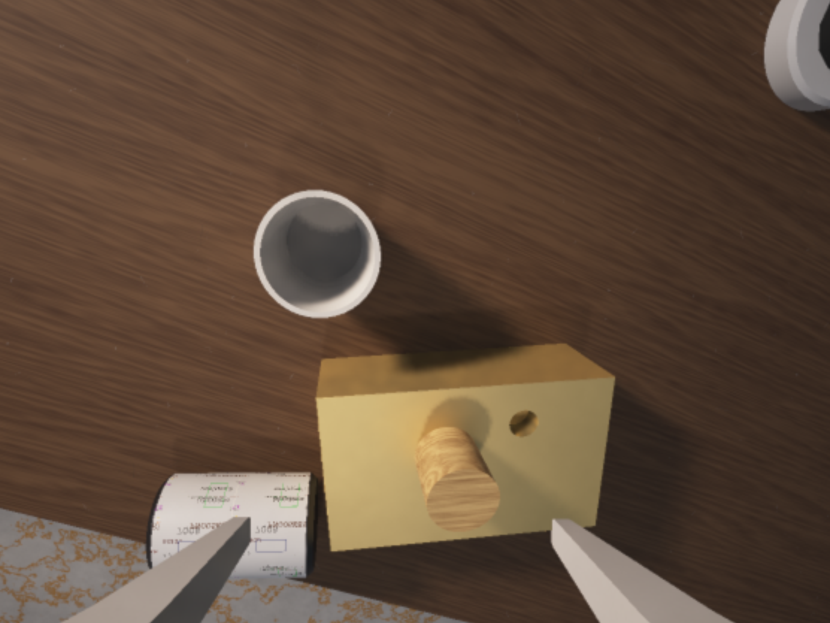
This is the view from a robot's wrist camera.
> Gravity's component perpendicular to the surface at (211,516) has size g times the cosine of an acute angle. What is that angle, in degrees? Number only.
47
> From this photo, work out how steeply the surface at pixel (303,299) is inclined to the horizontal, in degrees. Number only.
88
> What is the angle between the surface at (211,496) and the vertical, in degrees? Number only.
21
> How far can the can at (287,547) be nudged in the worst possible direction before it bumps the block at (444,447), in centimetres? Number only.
1
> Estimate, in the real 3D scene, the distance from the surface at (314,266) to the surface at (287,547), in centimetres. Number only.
19
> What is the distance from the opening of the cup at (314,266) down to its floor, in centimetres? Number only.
8
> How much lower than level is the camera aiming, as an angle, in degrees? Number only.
74
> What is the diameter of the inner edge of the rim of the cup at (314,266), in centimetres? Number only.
6
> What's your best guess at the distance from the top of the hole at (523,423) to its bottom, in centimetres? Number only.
2
